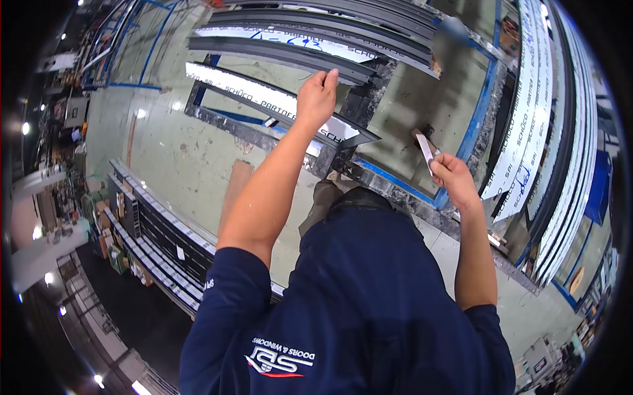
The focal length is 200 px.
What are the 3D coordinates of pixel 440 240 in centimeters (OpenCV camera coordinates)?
(94.8, 29.9, 131.1)

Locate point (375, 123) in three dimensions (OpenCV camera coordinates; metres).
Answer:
(0.391, -0.515, 1.218)

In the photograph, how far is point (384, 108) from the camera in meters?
1.19

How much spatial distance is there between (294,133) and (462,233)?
399 millimetres

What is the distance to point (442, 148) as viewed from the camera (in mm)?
1126

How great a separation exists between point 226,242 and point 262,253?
2.44 inches

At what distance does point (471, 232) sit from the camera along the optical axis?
1.060 ft

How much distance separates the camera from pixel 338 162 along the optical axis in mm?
539

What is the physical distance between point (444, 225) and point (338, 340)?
49.9 centimetres

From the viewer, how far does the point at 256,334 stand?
17.3 cm

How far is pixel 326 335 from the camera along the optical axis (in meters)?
0.17

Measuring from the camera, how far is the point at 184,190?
1.75m

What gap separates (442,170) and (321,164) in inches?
12.51

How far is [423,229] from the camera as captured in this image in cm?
131.9

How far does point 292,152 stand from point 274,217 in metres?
0.11

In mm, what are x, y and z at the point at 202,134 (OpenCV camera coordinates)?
(-1041, -622, 1579)

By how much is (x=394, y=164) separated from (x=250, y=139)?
1.00 metres

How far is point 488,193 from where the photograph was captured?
0.40 metres
